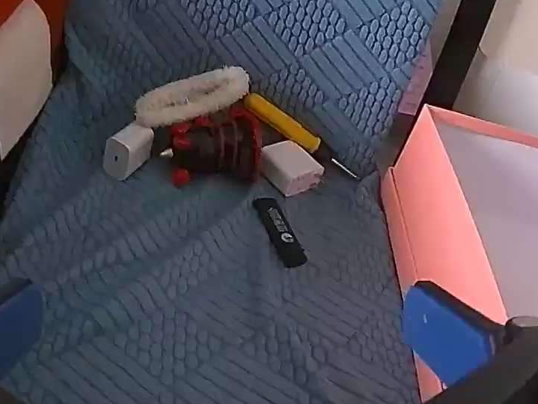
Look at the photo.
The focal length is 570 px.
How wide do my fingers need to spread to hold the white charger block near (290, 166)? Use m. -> 0.065 metres
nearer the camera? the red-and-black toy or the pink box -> The closer one is the red-and-black toy.
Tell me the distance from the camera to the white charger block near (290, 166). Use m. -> Estimated at 0.593 metres.
